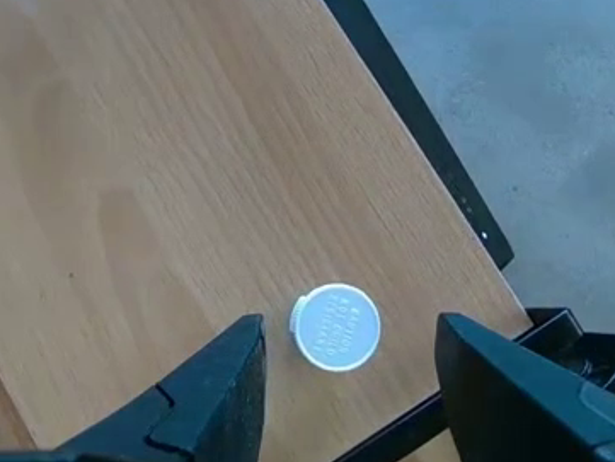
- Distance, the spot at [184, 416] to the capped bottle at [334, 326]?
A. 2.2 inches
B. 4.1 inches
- B
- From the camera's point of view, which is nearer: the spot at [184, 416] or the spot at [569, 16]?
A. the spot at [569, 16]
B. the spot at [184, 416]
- B
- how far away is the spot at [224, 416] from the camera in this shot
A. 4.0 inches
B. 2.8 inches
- B
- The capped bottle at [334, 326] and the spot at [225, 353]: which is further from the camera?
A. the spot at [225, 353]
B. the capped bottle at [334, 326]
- B
